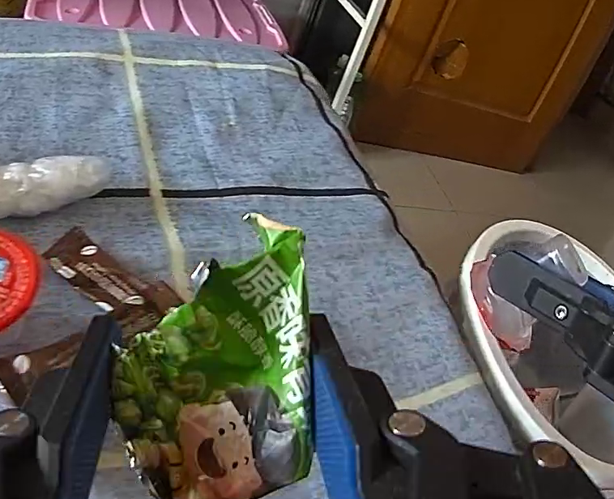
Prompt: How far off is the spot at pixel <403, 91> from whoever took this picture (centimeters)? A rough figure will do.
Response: 132

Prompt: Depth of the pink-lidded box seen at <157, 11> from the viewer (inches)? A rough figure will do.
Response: 35

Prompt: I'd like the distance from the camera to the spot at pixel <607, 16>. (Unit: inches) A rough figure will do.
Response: 49

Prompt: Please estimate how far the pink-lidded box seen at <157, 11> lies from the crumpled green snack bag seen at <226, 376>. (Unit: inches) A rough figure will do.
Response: 38

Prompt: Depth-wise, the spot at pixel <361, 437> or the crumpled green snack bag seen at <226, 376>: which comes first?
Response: spot at pixel <361, 437>

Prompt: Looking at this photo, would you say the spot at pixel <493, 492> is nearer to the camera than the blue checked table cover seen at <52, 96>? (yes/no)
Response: Yes

